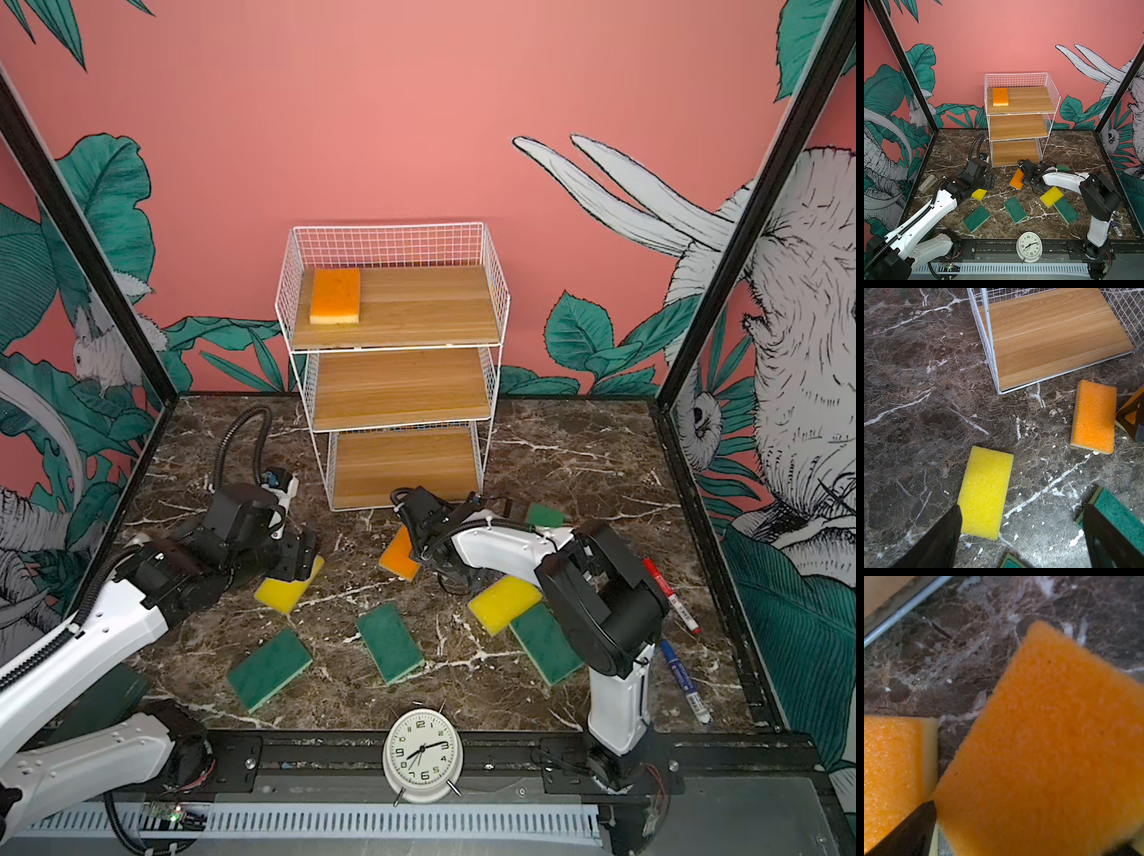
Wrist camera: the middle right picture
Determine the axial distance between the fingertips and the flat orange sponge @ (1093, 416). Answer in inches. 7.5
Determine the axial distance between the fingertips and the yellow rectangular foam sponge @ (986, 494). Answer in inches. 4.1
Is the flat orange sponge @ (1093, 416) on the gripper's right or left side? right
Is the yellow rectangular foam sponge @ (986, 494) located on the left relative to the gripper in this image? Yes.
